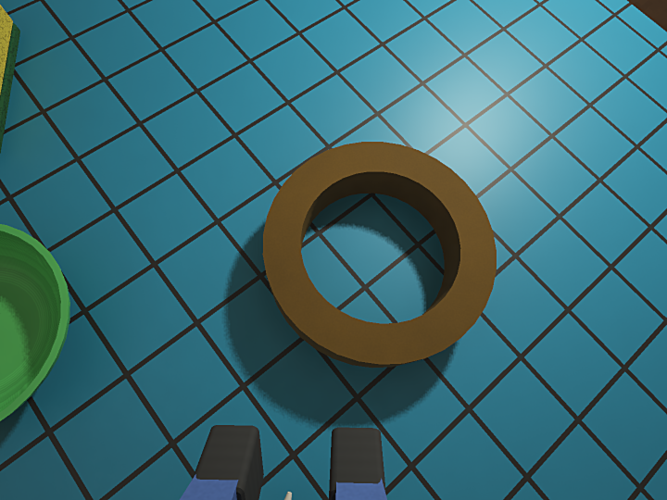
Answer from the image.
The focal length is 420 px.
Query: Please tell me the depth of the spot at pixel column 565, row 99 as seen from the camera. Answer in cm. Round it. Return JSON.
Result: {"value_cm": 26}
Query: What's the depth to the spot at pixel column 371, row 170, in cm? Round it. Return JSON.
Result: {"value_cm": 21}
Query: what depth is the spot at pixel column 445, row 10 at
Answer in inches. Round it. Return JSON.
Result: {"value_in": 11}
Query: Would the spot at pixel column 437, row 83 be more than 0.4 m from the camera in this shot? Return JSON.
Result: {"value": false}
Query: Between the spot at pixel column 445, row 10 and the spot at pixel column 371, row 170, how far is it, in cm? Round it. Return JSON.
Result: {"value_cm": 15}
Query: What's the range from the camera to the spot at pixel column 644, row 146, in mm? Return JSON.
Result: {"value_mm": 256}
